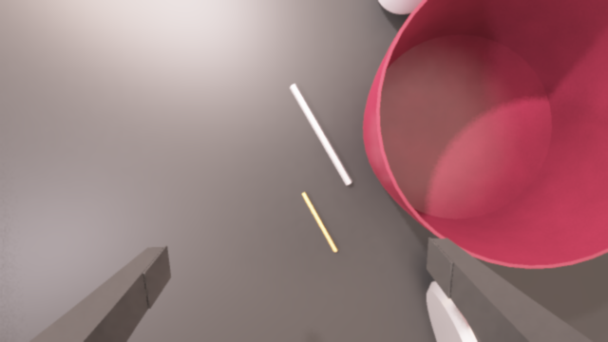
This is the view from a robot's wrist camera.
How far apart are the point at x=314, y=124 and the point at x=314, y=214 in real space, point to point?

59 millimetres

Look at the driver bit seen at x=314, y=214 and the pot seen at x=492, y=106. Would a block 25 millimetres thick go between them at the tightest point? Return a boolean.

true

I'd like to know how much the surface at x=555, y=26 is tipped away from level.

86 degrees

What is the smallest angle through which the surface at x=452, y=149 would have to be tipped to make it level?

0 degrees

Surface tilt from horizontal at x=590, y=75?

86 degrees

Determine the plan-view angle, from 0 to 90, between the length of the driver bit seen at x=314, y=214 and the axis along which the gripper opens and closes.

62 degrees

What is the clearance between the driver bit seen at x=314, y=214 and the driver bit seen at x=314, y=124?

26 millimetres

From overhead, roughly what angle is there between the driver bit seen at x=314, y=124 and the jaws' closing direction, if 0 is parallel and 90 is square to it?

61 degrees

